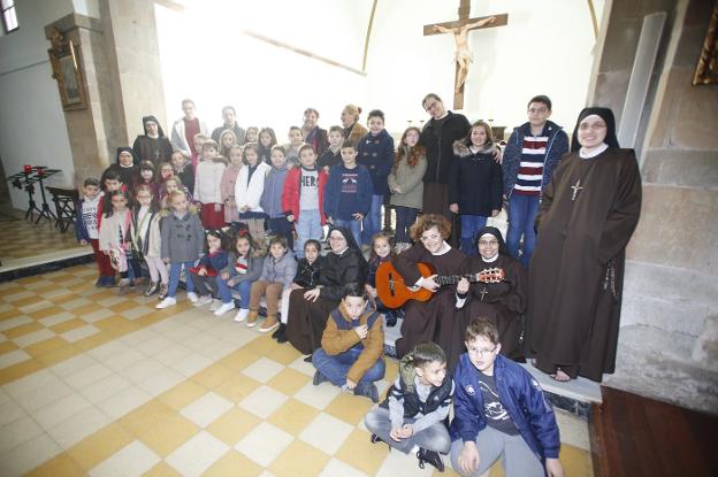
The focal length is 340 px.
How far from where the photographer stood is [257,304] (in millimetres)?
4281

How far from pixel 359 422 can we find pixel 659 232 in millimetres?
2793

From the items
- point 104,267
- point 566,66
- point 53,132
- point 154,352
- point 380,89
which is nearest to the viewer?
point 154,352

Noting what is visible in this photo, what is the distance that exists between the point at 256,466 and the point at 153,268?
3.77 metres

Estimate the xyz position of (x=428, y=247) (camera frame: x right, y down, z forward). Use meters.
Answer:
(0.71, 0.09, 3.40)

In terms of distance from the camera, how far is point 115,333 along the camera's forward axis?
13.3 feet

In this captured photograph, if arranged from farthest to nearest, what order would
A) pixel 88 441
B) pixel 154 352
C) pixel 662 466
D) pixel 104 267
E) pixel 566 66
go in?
pixel 566 66, pixel 104 267, pixel 154 352, pixel 88 441, pixel 662 466

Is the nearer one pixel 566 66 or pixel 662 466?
pixel 662 466

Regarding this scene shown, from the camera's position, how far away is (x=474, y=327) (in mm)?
2156

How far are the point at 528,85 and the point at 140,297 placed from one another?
36.8 ft

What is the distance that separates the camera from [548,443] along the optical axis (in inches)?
77.7

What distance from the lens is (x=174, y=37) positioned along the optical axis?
21.7 ft

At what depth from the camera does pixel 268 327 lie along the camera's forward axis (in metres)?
4.13

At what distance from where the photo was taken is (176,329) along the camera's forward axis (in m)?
4.16

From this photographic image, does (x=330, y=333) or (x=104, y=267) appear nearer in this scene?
(x=330, y=333)

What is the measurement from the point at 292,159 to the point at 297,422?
350 cm

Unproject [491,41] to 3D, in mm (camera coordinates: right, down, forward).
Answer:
(4134, -6121, 10438)

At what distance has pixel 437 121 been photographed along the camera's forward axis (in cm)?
420

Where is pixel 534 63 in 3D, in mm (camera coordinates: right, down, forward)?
(5230, -5212, 10000)

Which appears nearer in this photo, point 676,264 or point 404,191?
point 676,264

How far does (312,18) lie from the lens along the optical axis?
9516 mm

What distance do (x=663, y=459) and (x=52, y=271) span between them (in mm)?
8419

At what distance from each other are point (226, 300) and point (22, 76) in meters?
9.14
